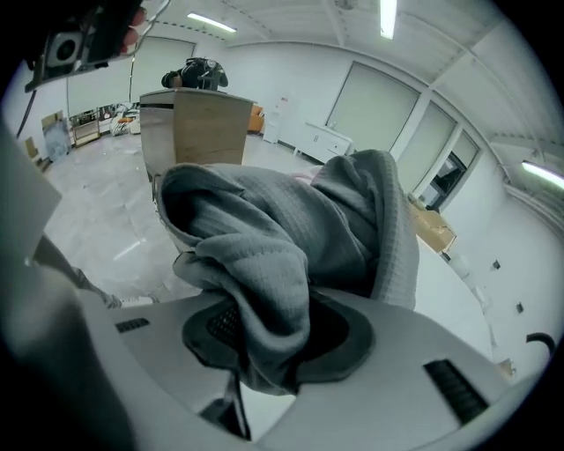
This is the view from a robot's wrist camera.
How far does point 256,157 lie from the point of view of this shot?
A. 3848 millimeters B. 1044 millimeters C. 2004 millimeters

C

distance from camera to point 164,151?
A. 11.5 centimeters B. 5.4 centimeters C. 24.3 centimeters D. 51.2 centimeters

D

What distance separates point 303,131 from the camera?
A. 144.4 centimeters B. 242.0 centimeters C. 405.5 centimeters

B

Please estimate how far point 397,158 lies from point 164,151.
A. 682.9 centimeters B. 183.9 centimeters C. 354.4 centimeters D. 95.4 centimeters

C

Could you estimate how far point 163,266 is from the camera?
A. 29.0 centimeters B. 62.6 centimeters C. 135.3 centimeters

B

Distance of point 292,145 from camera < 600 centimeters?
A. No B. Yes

B

